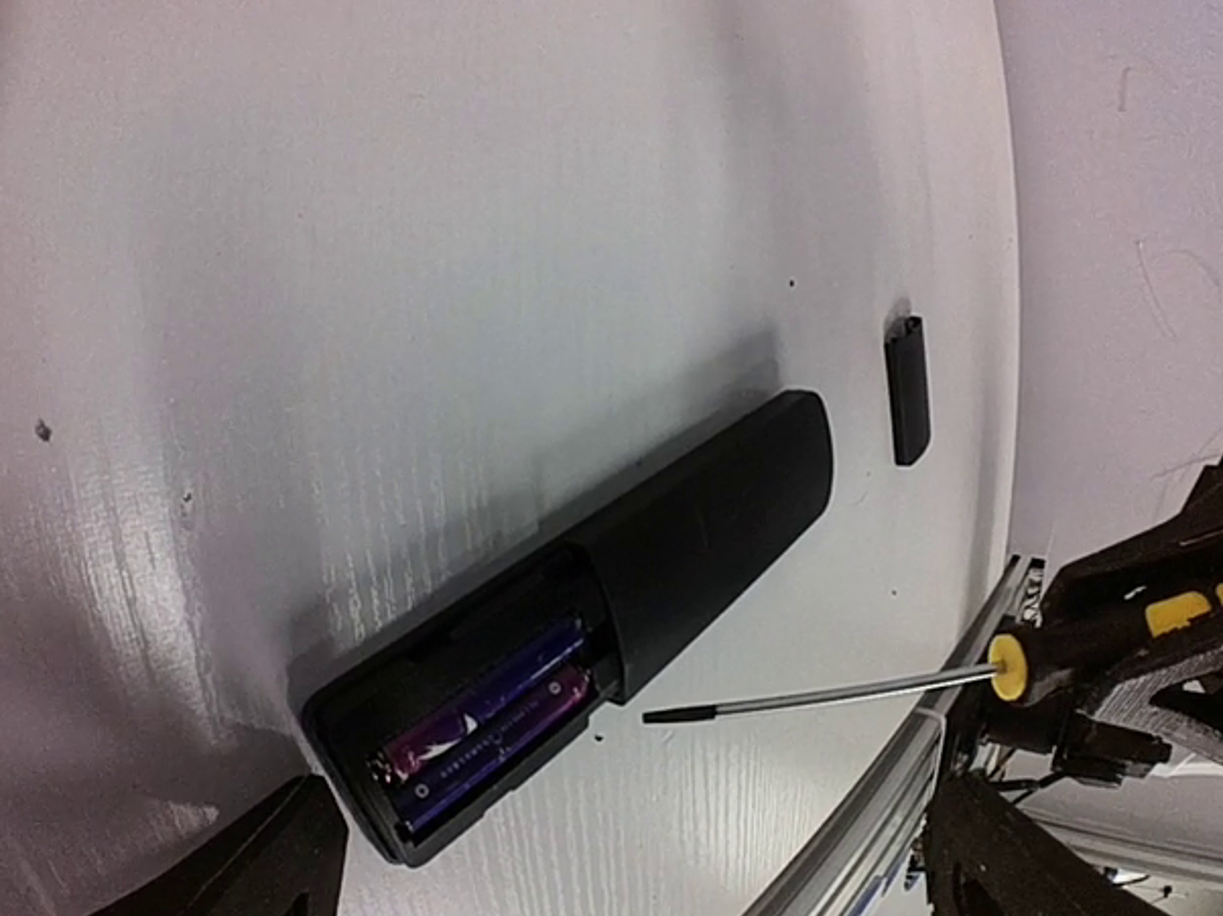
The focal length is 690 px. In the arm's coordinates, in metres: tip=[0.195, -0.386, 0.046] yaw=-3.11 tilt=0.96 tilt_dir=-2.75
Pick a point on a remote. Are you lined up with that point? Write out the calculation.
Remote: pixel (671, 525)
Going straight down, the gripper lands at: (499, 766)
Offset right in the picture ≈ 0.047 m
Offset up in the picture ≈ 0.035 m
Picture right, in the arm's axes = (cos(yaw), sin(yaw)) = (cos(-3.11), sin(-3.11)) = (-1.000, -0.032)
Picture up, in the arm's axes = (-sin(yaw), cos(yaw)) = (0.032, -1.000)
Move = offset right × picture right + offset up × picture up = 0.047 × (-1.000, -0.032) + 0.035 × (0.032, -1.000) = (-0.046, -0.037) m
New position = tip + move = (0.195, -0.386) + (-0.046, -0.037) = (0.149, -0.423) m
Length of the move = √((-0.046)² + (-0.037)²) = 0.059 m
Lined up (within 0.02 m)? 0.059 ≥ 0.02, so no
